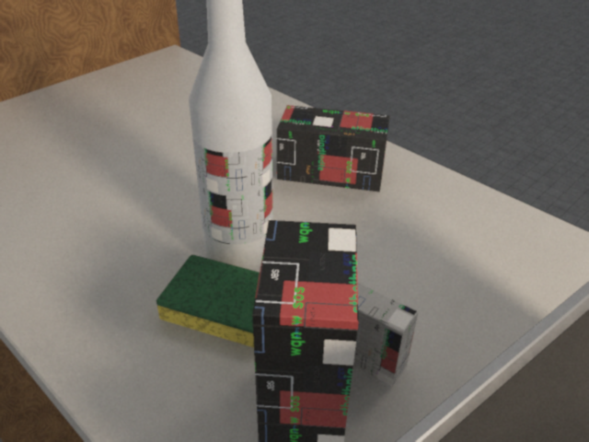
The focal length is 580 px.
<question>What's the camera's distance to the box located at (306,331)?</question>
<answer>14.1 in.</answer>
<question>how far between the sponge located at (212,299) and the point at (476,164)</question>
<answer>84.4 in.</answer>
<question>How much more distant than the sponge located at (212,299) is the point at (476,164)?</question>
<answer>76.3 in.</answer>
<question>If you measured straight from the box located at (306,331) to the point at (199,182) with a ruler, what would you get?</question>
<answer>10.2 in.</answer>
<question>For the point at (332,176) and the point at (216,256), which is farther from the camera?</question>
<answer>The point at (332,176).</answer>
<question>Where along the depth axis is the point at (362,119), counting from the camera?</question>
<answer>28.8 in.</answer>
